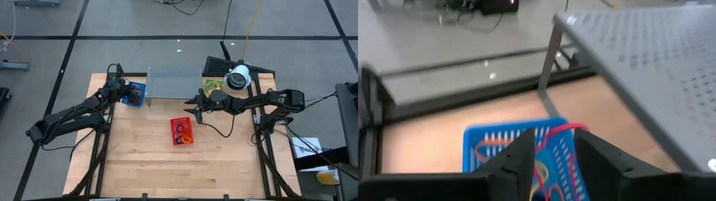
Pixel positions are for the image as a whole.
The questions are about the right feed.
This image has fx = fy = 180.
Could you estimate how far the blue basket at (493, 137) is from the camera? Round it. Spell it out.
eight inches
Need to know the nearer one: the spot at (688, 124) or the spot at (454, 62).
the spot at (688, 124)
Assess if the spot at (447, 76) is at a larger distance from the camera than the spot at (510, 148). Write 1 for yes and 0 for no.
1
